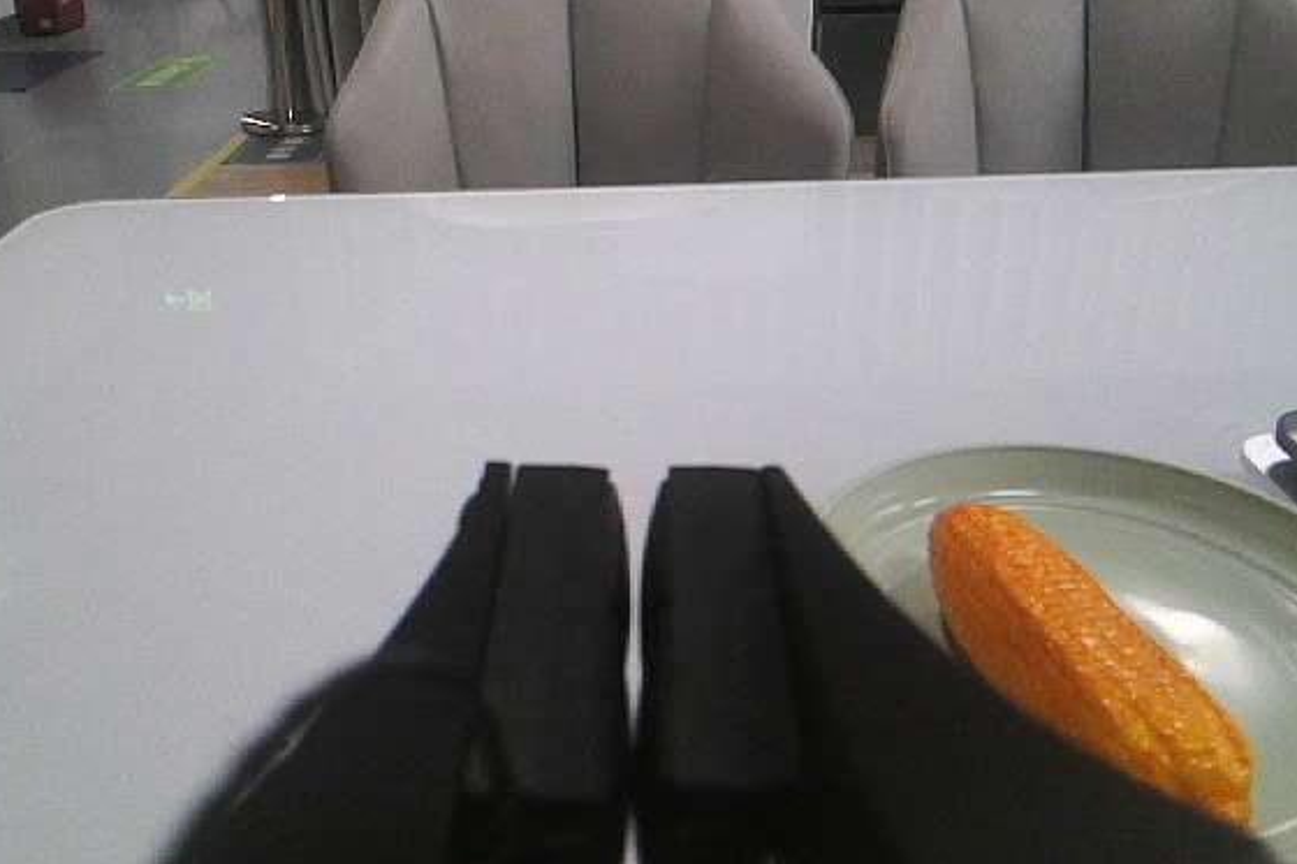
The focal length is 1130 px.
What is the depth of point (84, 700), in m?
0.368
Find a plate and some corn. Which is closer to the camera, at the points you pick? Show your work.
Plate: pixel (1256, 594), depth ≈ 39.7 cm
Corn: pixel (1024, 608), depth ≈ 33.8 cm
Compare the depths: 33.8 < 39.7
Answer: corn
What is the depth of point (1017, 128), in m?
1.170
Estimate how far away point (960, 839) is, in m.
0.061
